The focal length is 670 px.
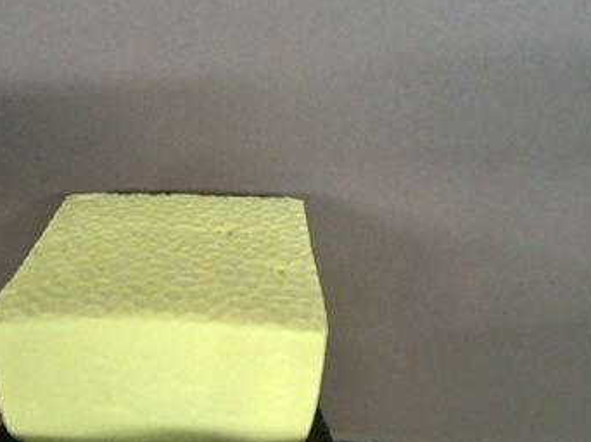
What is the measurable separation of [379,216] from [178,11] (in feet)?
0.241

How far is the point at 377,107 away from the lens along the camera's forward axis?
0.168 m

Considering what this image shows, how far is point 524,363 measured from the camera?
196 mm

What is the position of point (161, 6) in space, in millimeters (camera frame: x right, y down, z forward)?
(-32, -52, 156)

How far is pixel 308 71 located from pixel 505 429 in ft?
0.383

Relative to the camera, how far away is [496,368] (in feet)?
0.643

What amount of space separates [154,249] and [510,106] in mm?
96

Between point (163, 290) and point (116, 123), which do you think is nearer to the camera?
point (163, 290)

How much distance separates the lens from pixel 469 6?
0.161 metres

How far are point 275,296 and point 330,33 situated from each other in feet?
0.240

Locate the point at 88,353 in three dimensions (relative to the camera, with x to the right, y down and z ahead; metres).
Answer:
(-0.034, 0.021, 0.108)

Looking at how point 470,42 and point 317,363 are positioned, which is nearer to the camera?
point 317,363

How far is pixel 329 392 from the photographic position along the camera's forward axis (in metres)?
0.196

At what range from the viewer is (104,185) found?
0.172 m

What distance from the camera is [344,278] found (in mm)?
184

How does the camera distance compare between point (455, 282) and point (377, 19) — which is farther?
point (455, 282)

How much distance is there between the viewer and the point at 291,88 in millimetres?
165
